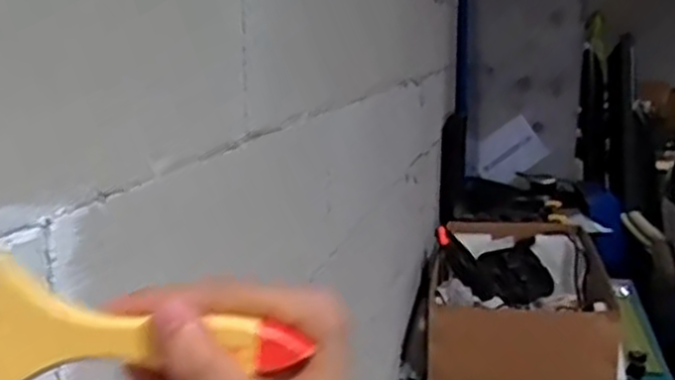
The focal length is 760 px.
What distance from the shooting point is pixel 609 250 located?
2107mm

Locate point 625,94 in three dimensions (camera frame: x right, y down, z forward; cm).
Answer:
(103.0, -34.0, 271.9)

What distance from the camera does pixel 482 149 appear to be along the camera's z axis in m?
2.71

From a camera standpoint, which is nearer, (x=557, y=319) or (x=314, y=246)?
(x=314, y=246)

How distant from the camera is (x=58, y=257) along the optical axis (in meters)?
0.42

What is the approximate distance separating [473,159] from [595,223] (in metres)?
0.70

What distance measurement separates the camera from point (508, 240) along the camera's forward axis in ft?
6.34

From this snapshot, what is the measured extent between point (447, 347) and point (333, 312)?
1.26 metres

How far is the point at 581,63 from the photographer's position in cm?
274.1

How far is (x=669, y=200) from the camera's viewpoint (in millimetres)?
2623

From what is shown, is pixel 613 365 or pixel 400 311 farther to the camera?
pixel 400 311

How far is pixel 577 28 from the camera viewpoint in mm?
2719

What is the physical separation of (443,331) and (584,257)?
0.47 metres

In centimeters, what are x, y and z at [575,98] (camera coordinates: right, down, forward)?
(88.1, -33.8, 282.2)

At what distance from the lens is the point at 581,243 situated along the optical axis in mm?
1828

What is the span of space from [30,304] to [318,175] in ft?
2.17

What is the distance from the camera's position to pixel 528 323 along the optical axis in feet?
4.66

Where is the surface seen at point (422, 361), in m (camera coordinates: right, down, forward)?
(0.187, 0.377, 1.667)

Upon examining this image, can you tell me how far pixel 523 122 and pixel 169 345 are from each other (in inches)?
97.67

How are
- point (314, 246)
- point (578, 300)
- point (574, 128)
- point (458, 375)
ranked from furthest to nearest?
1. point (574, 128)
2. point (578, 300)
3. point (458, 375)
4. point (314, 246)

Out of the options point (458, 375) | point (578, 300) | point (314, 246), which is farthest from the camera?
point (578, 300)

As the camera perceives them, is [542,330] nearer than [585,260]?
Yes

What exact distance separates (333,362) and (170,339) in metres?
0.07
